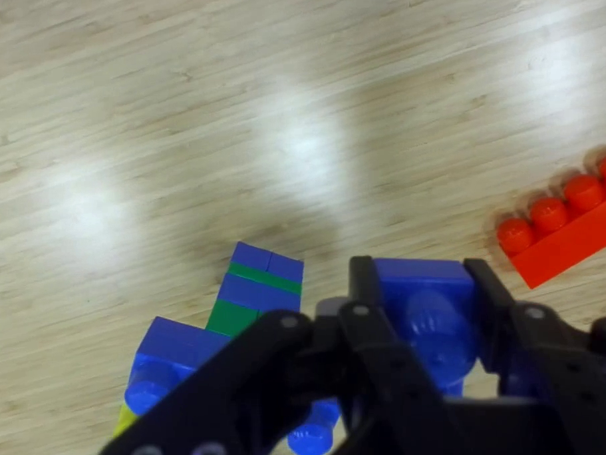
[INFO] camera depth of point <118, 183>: 0.422 metres
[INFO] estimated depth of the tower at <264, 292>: 0.383 metres
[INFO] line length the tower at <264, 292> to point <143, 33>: 0.214 metres
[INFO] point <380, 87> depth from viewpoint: 0.380 metres
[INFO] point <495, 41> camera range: 0.363 metres
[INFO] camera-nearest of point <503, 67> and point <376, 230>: point <503, 67>
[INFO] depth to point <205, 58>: 0.378 metres
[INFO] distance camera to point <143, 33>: 0.373 metres
